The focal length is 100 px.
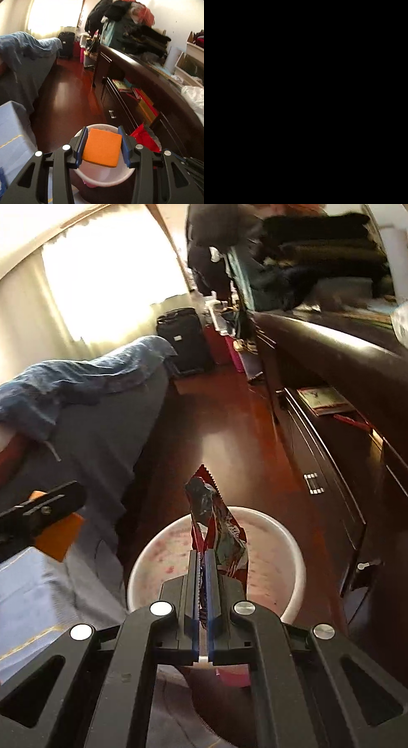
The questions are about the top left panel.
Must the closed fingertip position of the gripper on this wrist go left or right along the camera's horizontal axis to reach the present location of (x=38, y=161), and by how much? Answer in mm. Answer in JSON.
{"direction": "left", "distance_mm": 51}

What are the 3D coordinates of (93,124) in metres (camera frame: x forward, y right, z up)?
(0.883, -0.085, -0.209)

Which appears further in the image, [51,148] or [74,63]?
[74,63]

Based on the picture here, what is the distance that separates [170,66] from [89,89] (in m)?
1.060

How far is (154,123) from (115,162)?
0.353 meters

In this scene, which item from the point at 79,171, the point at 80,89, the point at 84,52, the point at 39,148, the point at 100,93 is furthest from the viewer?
the point at 84,52

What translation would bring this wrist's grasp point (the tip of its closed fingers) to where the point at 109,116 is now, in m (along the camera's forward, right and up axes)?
(0.687, 0.062, -0.090)

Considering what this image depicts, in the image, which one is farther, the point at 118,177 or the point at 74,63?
the point at 74,63

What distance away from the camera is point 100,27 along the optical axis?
1.091 metres

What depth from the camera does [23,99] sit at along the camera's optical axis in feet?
1.588

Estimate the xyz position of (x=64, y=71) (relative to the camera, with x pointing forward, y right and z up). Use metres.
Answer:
(1.646, -0.716, 0.585)

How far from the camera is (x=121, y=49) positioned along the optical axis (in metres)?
0.690

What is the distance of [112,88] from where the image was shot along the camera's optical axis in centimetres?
77.2

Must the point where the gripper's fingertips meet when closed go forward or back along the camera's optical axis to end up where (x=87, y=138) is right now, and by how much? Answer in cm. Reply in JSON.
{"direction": "back", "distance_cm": 3.9}

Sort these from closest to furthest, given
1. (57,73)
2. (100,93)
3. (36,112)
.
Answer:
(36,112) → (100,93) → (57,73)

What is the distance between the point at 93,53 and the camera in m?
1.502

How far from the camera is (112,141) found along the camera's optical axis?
89 millimetres

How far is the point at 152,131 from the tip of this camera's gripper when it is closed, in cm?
9.7

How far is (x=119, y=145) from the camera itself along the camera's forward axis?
0.086 m

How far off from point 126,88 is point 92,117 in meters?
0.441

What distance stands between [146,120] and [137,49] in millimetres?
417

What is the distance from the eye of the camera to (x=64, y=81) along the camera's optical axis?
1.366 m

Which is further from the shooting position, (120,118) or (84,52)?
(84,52)

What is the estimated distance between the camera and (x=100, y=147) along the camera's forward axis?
0.276ft

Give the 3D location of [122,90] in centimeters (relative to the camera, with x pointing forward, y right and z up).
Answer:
(71.9, 15.3, 9.1)

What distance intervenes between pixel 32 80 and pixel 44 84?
2.028 feet

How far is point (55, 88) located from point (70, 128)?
2.168 ft
